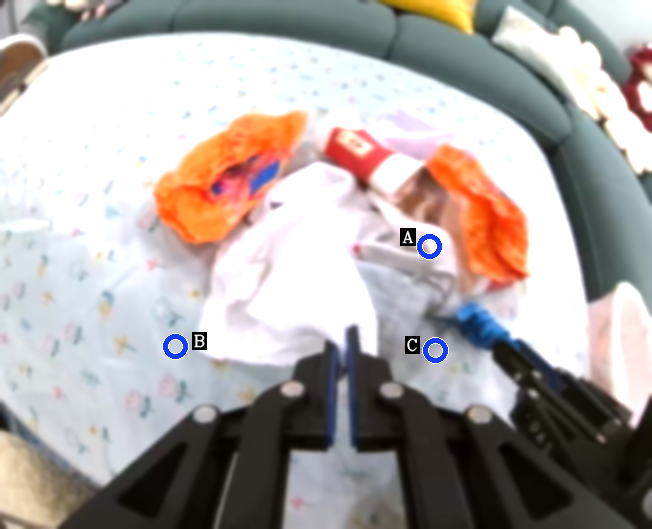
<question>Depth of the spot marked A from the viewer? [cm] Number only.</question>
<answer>16.1</answer>
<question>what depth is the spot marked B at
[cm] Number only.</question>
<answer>16.6</answer>
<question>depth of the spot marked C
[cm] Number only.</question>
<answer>19.6</answer>
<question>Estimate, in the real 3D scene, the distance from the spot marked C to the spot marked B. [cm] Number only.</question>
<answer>18.5</answer>
